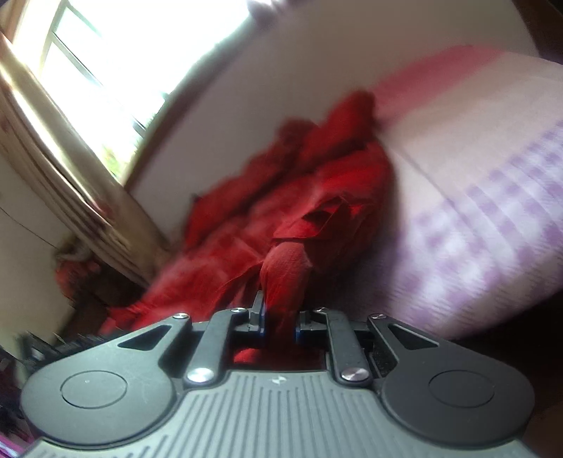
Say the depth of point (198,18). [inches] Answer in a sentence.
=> The camera sees point (198,18) at a depth of 24.8 inches.
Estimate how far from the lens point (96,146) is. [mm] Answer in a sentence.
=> Relative to the camera, point (96,146) sits at a depth of 1053 millimeters.
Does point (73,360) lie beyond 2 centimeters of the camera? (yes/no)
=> Yes
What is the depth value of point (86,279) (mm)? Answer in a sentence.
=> Along the camera's viewing axis, point (86,279) is 1202 millimeters out.
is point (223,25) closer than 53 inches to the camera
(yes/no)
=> Yes
